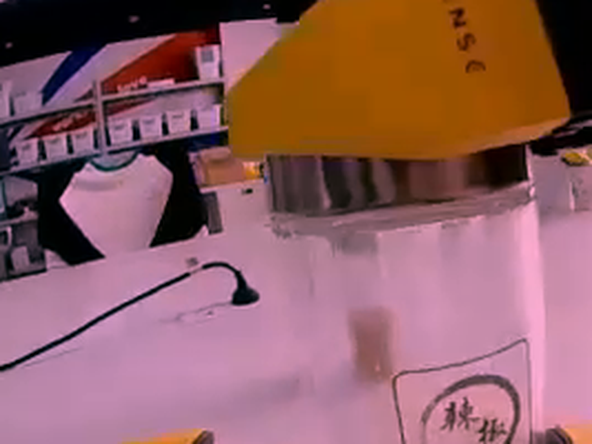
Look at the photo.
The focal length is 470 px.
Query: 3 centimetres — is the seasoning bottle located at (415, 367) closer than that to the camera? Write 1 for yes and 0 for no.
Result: 0
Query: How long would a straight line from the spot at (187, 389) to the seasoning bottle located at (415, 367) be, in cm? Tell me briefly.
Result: From the spot at (187, 389) to the seasoning bottle located at (415, 367) it is 35.1 centimetres.
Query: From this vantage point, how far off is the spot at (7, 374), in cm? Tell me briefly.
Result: In this image, the depth of the spot at (7, 374) is roughly 44.6 centimetres.
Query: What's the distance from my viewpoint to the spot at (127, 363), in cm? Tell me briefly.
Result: From the lens, the spot at (127, 363) is about 45.1 centimetres away.
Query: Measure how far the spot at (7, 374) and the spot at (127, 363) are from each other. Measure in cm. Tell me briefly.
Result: Taking depth into account, the spot at (7, 374) and the spot at (127, 363) are 16.5 centimetres apart.
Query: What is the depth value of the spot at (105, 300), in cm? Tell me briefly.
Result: Along the camera's viewing axis, the spot at (105, 300) is 69.6 centimetres out.
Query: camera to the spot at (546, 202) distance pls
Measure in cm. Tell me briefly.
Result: Seen from the camera, the spot at (546, 202) lies at a depth of 81.7 centimetres.
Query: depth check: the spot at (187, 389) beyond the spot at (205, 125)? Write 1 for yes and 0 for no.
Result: 0
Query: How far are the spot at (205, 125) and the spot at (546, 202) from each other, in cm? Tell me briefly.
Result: The spot at (205, 125) and the spot at (546, 202) sit about 444.0 centimetres from each other.
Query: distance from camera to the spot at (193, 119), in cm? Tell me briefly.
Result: The spot at (193, 119) lies at roughly 485.0 centimetres from the camera.
